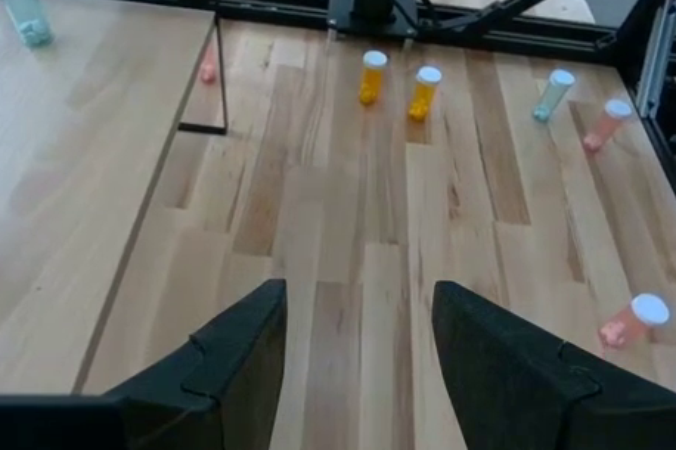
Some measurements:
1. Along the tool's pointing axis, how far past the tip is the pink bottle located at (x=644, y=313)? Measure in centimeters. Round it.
Around 24 cm
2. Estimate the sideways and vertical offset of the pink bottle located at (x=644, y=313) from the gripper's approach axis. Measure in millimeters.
Right by 252 mm and down by 149 mm
